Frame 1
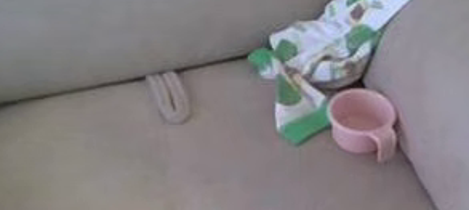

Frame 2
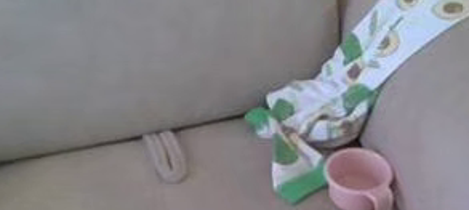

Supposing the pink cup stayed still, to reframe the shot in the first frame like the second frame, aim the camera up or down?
Up
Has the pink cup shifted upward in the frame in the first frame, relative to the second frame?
Yes
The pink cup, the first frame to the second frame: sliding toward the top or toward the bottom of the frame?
Toward the bottom
